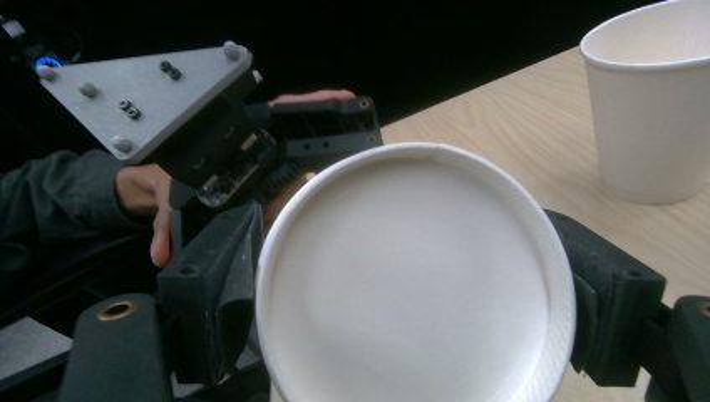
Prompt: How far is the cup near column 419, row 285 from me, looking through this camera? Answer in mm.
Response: 78 mm.

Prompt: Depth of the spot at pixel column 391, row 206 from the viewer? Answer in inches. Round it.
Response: 3 in.

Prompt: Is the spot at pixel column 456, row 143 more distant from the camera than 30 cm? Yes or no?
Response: Yes.

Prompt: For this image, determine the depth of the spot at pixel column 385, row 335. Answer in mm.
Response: 77 mm.

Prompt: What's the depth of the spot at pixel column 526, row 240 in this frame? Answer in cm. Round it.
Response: 8 cm.

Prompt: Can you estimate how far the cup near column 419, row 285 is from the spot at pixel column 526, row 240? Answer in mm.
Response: 25 mm.

